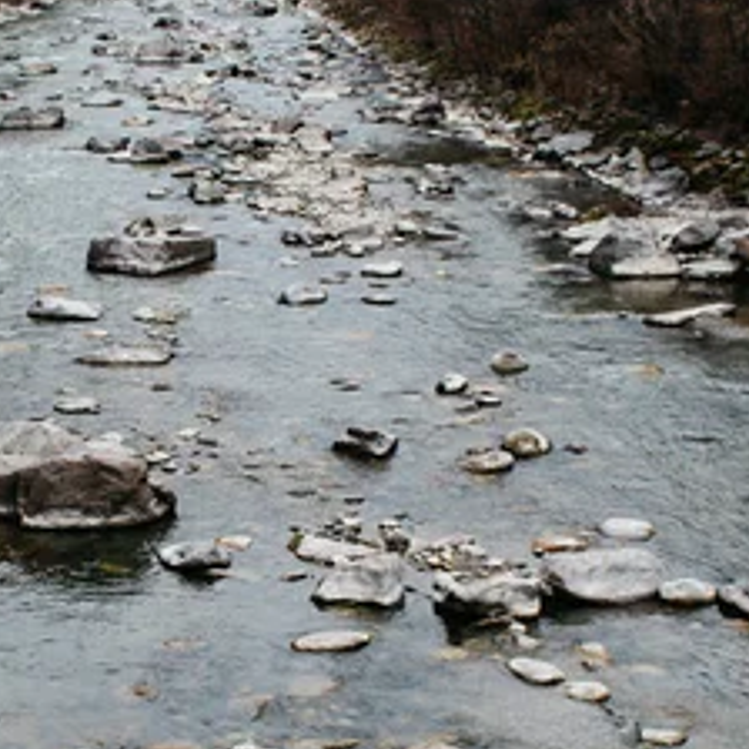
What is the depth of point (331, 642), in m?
8.641
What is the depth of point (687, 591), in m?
9.125
